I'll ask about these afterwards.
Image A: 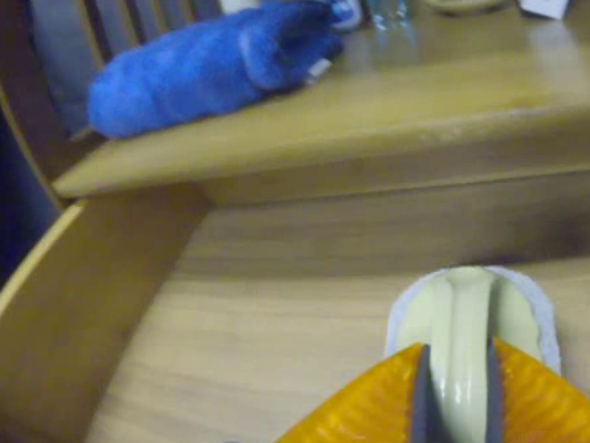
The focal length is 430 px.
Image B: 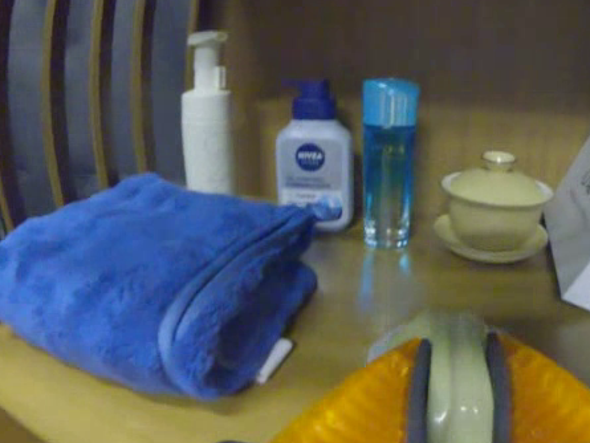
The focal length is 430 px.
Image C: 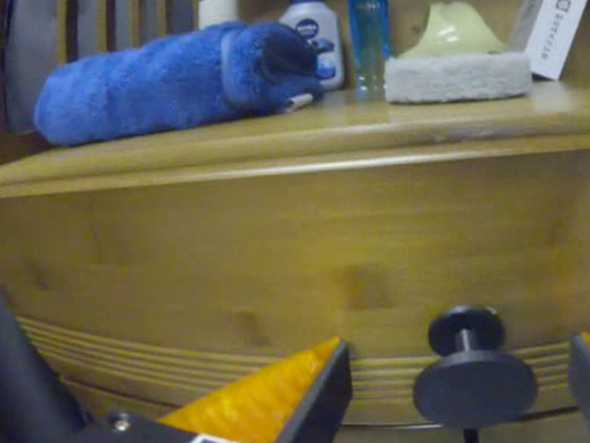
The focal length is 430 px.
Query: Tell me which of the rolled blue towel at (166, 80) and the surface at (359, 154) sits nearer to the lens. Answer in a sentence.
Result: It looks like the surface at (359, 154) is nearer.
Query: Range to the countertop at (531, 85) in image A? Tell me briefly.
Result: Estimated at 6.6 inches.
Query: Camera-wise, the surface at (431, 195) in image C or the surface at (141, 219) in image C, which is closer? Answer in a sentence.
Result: Pretty sure it's the surface at (431, 195) in image C.
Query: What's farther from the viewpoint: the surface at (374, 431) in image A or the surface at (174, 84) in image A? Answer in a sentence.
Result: The surface at (174, 84) in image A is more distant.
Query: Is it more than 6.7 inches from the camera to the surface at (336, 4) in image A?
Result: yes
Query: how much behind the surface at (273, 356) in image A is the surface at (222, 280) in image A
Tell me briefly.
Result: 3.1 inches, approximately.
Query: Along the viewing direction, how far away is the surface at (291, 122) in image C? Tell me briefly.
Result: Approximately 7.1 inches.
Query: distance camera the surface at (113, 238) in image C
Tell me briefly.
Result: Depth: 6.8 inches.
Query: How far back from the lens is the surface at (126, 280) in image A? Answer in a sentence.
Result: I'd estimate 12.5 inches.
